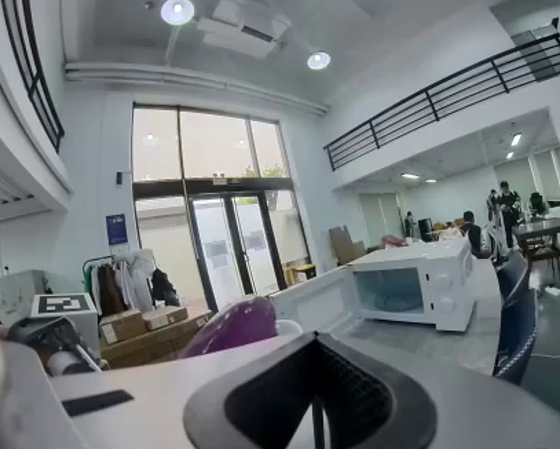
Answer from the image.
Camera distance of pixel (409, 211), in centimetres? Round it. 581 centimetres, roughly.
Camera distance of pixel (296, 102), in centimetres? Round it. 501 centimetres, roughly.
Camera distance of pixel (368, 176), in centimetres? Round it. 482 centimetres, roughly.
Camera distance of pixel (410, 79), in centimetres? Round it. 343 centimetres, roughly.
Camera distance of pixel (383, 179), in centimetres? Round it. 523 centimetres, roughly.
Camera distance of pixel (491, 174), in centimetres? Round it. 368 centimetres, roughly.
